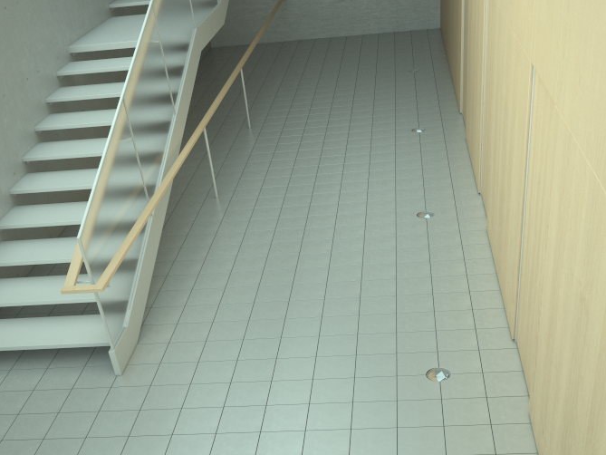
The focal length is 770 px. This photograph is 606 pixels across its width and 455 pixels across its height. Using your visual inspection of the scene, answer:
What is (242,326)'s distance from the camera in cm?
673

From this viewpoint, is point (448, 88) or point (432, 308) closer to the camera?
point (432, 308)

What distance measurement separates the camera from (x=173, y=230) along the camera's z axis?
350 inches

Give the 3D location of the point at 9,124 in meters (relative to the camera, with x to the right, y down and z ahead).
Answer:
(-2.91, -0.96, 8.35)

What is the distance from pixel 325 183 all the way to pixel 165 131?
223cm

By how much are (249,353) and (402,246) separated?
2290mm

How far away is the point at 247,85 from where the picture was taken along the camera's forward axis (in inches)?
569

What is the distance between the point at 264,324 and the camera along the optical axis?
22.0ft

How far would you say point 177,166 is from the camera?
805 cm

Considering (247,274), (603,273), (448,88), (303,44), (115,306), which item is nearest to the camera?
(603,273)

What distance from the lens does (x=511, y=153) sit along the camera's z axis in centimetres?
616

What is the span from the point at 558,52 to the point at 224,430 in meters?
3.14

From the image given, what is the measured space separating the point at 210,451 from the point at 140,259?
7.87 feet

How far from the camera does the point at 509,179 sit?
6.26m

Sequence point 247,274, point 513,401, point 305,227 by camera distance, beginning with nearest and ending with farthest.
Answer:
1. point 513,401
2. point 247,274
3. point 305,227

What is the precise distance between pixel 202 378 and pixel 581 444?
10.9 feet

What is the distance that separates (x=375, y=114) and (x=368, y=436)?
7.59m

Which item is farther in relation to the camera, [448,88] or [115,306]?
[448,88]

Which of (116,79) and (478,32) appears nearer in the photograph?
(478,32)

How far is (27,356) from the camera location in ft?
21.8

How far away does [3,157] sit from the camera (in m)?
8.11

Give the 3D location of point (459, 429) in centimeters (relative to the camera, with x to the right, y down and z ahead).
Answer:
(107, 134, 509)

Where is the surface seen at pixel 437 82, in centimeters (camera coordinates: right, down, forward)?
(217, -223, 1336)
